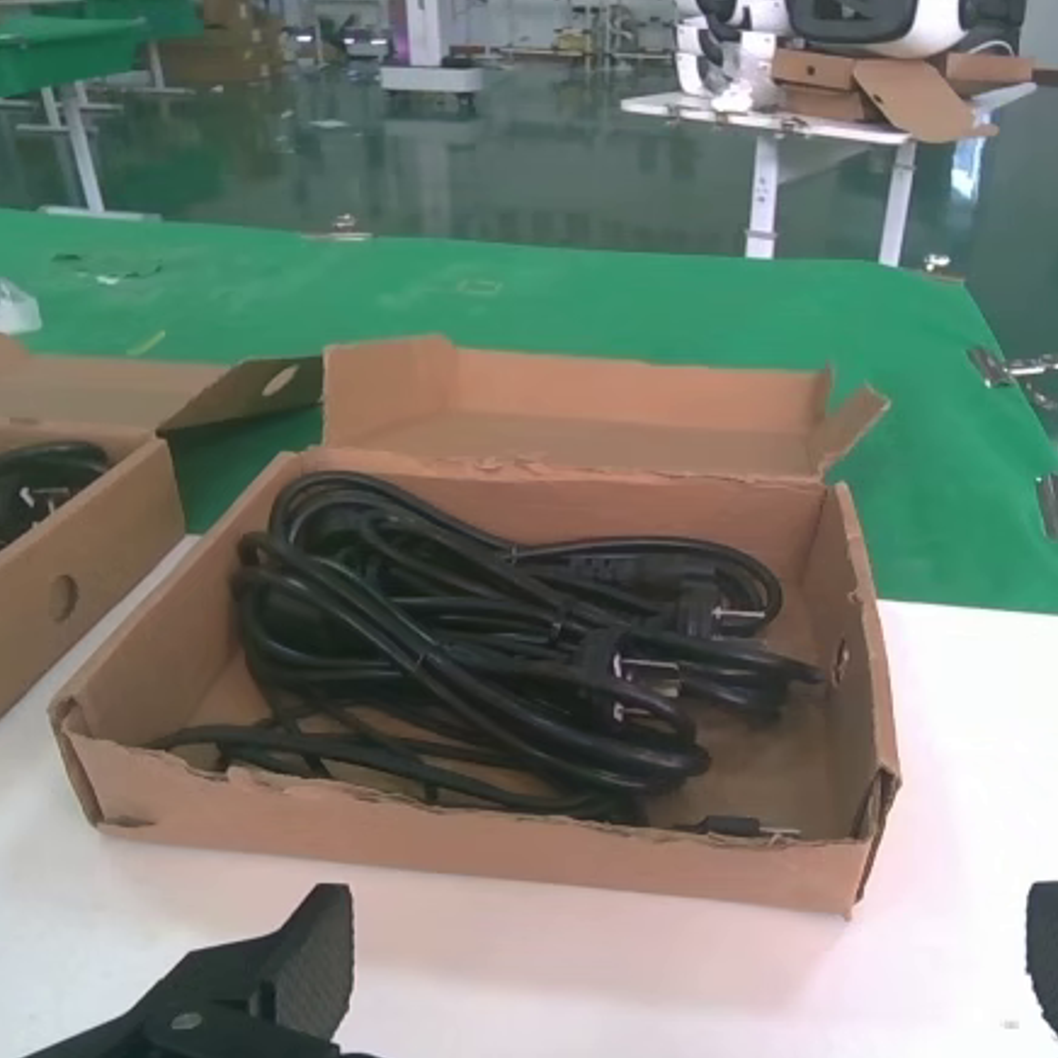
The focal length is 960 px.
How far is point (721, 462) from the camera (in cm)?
54.9
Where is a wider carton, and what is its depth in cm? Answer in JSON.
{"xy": [600, 416], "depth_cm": 60.0}
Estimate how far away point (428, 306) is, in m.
0.770
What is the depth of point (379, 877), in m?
0.290
